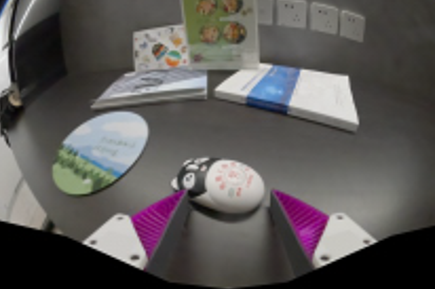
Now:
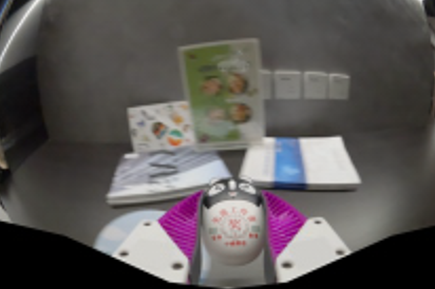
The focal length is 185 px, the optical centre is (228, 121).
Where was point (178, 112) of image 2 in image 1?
[178, 34]
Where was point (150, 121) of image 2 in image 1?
[152, 43]
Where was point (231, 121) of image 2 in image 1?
[224, 40]
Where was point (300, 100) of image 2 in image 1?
[306, 30]
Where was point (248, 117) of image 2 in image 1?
[241, 37]
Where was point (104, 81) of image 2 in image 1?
[117, 13]
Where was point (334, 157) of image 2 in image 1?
[334, 92]
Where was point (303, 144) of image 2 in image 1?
[301, 73]
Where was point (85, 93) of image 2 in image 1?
[100, 26]
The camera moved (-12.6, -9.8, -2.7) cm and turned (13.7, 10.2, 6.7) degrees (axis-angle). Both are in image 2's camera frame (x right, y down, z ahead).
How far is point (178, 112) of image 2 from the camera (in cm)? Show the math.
Match in image 1: (178, 34)
Lens distortion: too large to triangulate
Depth by eye ≈ 57.8 cm
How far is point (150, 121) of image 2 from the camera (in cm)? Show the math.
Match in image 1: (152, 43)
Lens distortion: too large to triangulate
Depth by eye ≈ 56.3 cm
